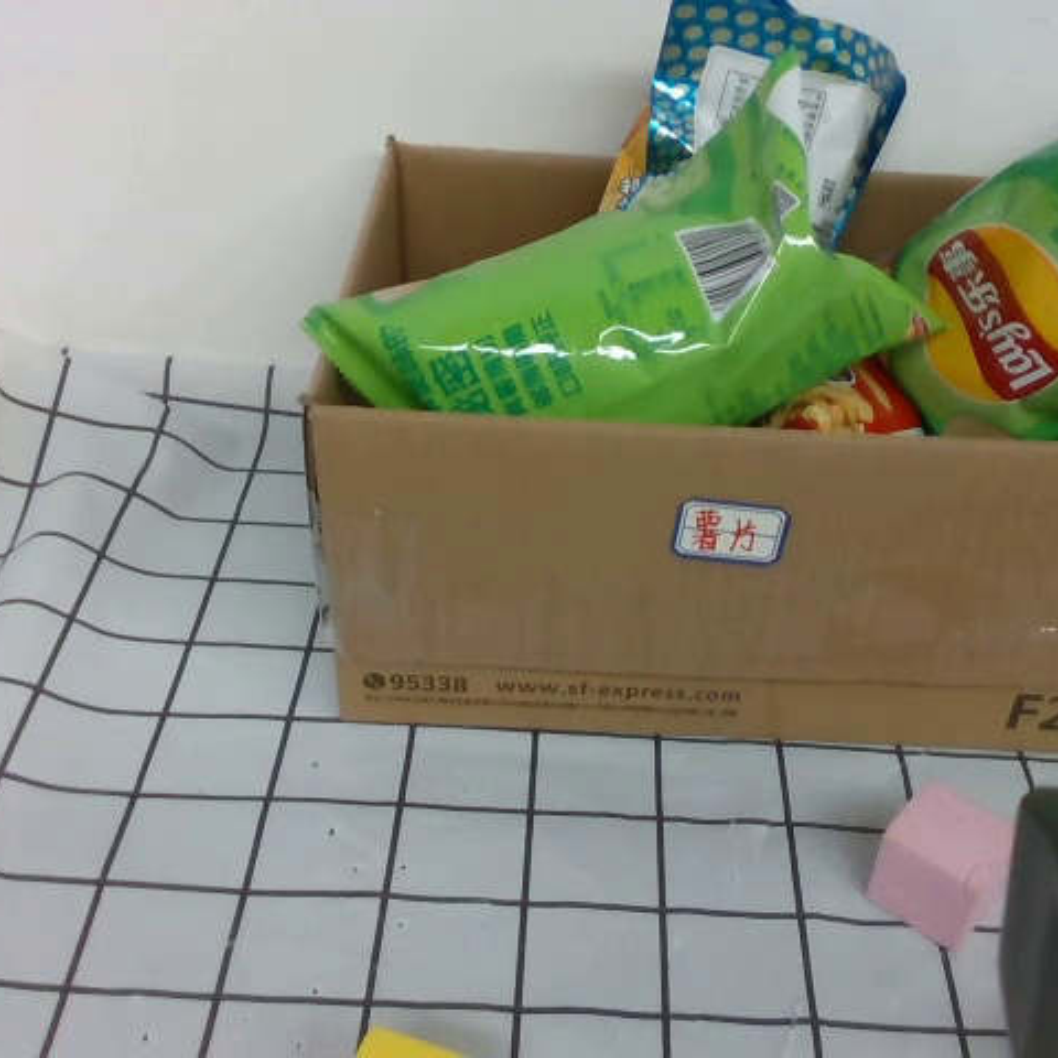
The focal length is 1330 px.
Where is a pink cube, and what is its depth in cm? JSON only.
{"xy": [940, 865], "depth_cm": 44.8}
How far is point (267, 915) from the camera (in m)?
0.461
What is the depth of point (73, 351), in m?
0.665
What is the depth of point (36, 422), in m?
0.630
